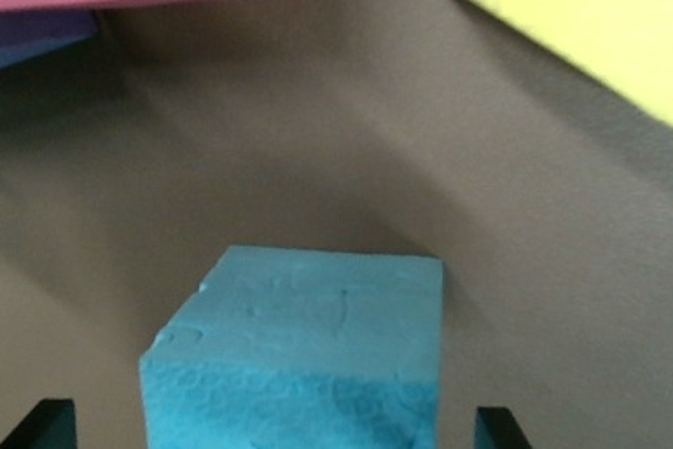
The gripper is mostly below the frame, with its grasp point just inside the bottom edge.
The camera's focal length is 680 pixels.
> What lateral and vertical jog brings the TCP onto the line toward the light blue cube near x=296, y=439 (inches)?
0.2 inches right / 0.7 inches up
